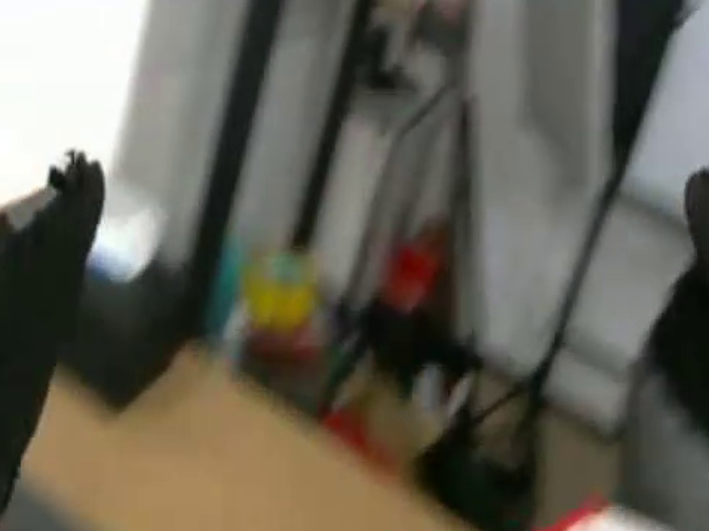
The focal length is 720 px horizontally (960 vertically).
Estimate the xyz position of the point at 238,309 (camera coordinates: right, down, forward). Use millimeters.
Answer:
(-187, 51, 1153)

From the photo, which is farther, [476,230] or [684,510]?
[476,230]

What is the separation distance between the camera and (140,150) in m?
0.926

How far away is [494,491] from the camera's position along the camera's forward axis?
7.206ft

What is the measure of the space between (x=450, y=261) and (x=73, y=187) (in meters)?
2.592

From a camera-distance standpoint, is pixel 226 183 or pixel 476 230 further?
pixel 476 230

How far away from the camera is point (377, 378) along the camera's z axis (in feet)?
7.469

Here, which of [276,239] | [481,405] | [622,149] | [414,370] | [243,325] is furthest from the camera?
[481,405]

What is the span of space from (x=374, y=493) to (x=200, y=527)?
0.217m

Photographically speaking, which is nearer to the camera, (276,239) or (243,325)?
(243,325)

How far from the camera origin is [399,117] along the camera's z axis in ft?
6.361

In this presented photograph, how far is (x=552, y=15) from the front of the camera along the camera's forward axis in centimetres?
158.5

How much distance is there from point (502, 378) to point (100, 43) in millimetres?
2298

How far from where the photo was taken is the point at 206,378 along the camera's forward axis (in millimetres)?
874

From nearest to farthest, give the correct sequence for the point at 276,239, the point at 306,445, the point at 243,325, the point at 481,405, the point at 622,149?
the point at 306,445 → the point at 243,325 → the point at 276,239 → the point at 622,149 → the point at 481,405

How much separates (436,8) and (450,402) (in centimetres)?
98.2

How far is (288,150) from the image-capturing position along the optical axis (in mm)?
1366

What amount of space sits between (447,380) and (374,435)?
1.355 ft

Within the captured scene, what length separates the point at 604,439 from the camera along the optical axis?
9.349 ft

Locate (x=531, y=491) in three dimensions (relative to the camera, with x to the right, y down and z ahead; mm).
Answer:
(542, 518, 2274)

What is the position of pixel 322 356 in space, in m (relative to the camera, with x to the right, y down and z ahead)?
(-0.053, 0.108, 1.167)

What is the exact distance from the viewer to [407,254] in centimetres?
282.4

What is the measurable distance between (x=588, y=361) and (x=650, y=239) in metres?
0.429
